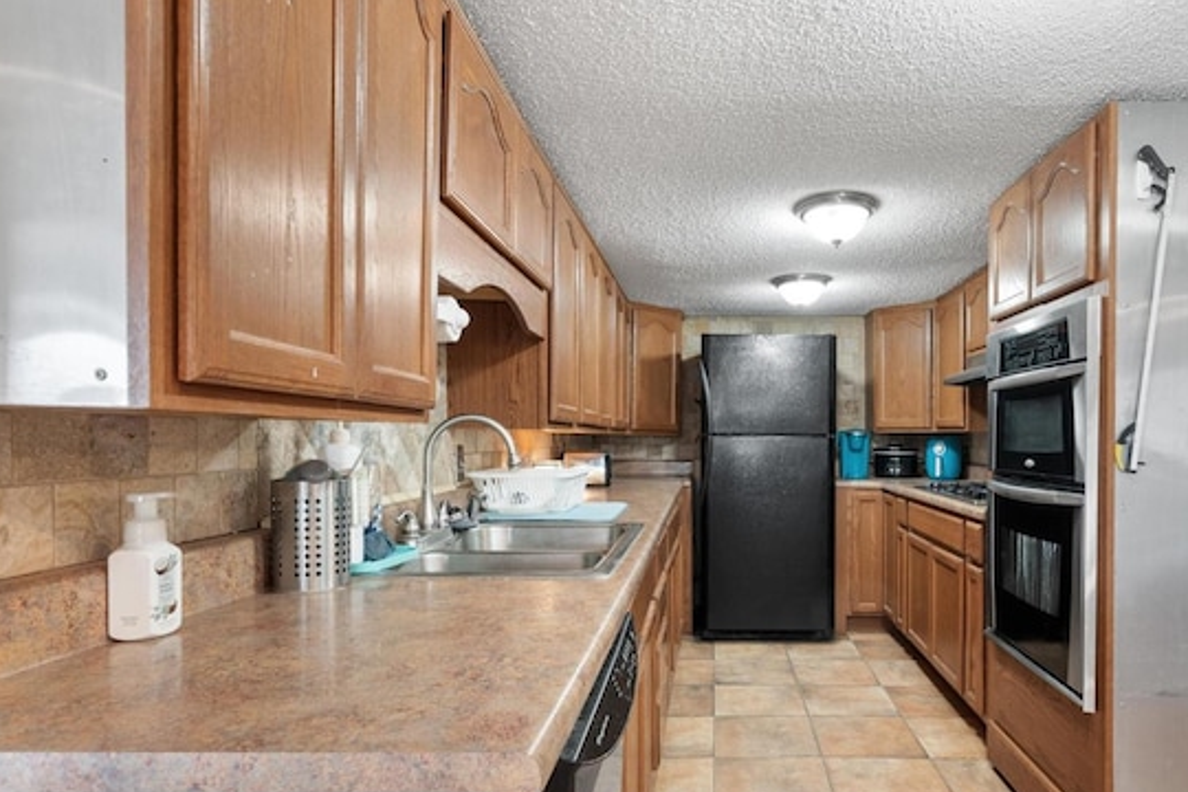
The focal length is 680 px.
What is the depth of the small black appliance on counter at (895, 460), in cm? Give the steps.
Edge pixels: (872, 461), (918, 461)
True span: about 30.4 cm
Apparent span = 918 - 872 = 46 px
Depth = focal length * true span / apparent span = 680 * 30.4 / 46 = 449.4 cm
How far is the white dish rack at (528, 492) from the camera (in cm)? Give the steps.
Edge pixels: (473, 489), (587, 482)
True span: about 37.3 cm
Apparent span = sqrt((587 - 473)^2 + (489 - 482)^2) = 114 px
Depth = focal length * true span / apparent span = 680 * 37.3 / 114 = 222.5 cm
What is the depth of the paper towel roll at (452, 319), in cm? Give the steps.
Edge pixels: (451, 296), (451, 344)
True span: about 11.0 cm
Apparent span = 344 - 296 = 48 px
Depth = focal length * true span / apparent span = 680 * 11.0 / 48 = 155.8 cm
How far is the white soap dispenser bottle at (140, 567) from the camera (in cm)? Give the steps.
Edge pixels: (145, 493), (144, 640)
True span: about 19.8 cm
Apparent span = sqrt((145 - 144)^2 + (640 - 493)^2) = 147 px
Depth = focal length * true span / apparent span = 680 * 19.8 / 147 = 91.6 cm
